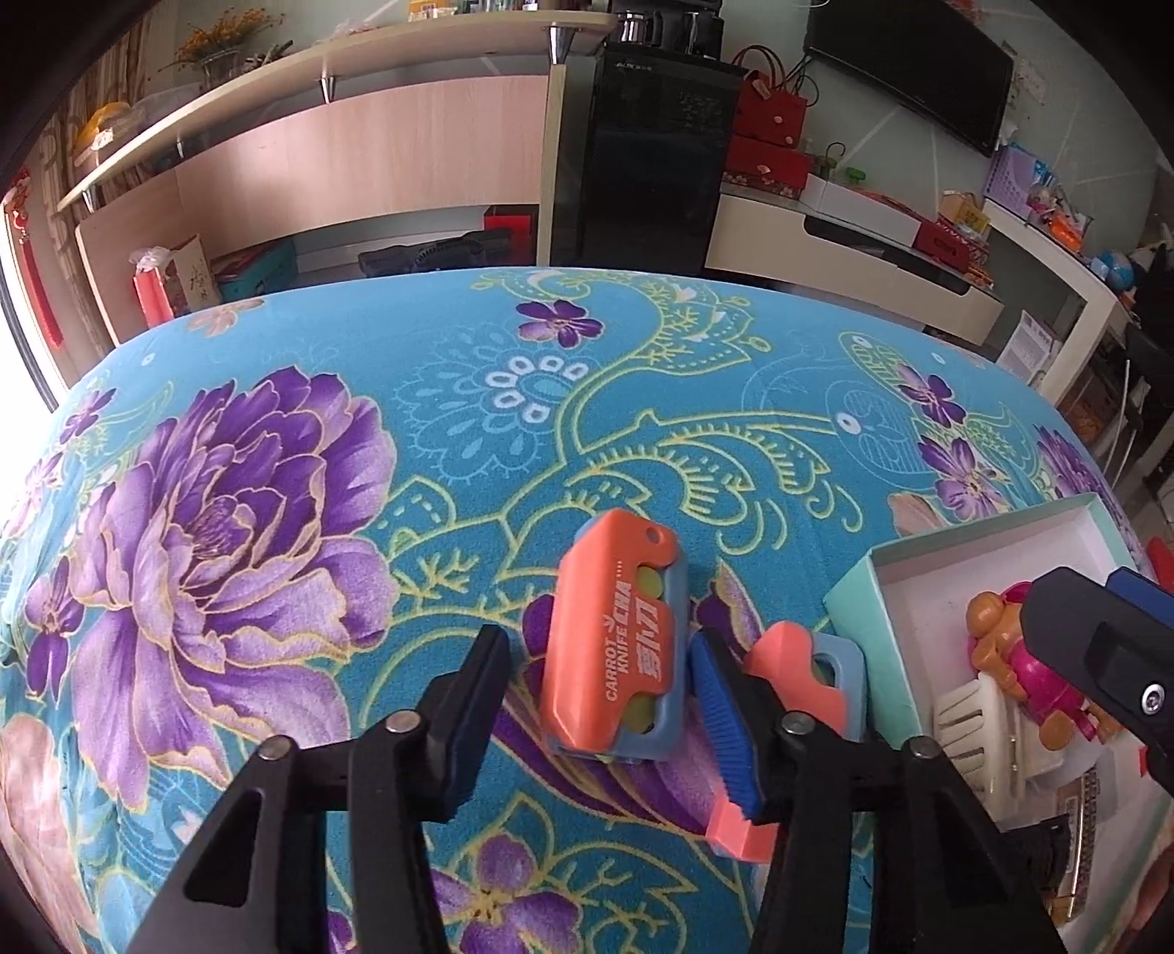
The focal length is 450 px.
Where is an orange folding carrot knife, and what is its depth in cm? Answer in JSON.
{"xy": [621, 639], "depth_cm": 11.1}
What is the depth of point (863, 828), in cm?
9.7
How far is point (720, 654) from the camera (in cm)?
10.5
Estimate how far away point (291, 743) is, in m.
0.063
